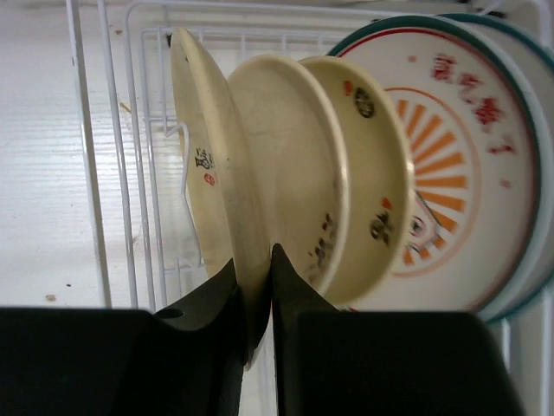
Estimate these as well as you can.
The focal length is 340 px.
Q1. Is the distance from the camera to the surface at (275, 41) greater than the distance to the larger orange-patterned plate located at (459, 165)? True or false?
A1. True.

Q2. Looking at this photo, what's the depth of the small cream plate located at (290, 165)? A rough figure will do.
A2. About 0.19 meters.

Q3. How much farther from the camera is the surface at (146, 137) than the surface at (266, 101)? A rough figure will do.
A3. About 0.07 meters.

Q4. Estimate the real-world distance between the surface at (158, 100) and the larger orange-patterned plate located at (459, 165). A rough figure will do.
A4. About 0.22 meters.

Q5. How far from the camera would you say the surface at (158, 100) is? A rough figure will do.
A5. About 0.26 meters.

